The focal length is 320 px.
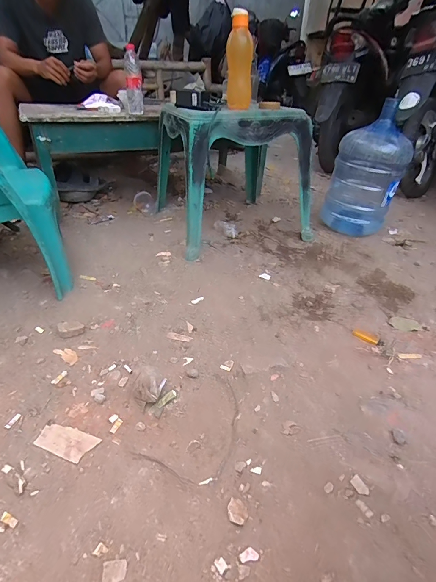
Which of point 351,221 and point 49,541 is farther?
point 351,221

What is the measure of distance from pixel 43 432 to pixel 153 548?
28.1cm

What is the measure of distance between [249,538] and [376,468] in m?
0.246

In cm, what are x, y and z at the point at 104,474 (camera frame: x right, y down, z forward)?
(-18.9, 30.6, 53.4)

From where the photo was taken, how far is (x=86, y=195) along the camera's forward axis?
1407 mm

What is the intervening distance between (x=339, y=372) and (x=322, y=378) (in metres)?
0.047

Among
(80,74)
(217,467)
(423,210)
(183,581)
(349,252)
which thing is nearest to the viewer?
(183,581)

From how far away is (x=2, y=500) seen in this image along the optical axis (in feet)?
1.598

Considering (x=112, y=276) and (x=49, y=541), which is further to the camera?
(x=112, y=276)

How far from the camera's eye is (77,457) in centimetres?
55.1

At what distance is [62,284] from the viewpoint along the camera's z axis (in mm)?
895

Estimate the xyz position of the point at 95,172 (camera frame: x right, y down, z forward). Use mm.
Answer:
(-708, -688, 1854)

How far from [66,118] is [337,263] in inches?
41.80

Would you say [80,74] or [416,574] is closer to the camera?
[416,574]

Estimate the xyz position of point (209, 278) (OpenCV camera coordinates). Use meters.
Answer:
(-0.026, -0.041, 1.018)

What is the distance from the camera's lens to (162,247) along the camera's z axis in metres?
1.179

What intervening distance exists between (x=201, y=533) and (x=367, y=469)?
0.295 m

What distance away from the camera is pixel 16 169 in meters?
1.041

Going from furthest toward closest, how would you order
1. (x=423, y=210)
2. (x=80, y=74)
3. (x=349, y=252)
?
(x=423, y=210) > (x=80, y=74) > (x=349, y=252)

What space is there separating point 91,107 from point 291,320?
1.147 metres

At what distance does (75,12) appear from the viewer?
1.407 m

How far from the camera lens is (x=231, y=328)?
0.836 m

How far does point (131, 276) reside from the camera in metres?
1.001
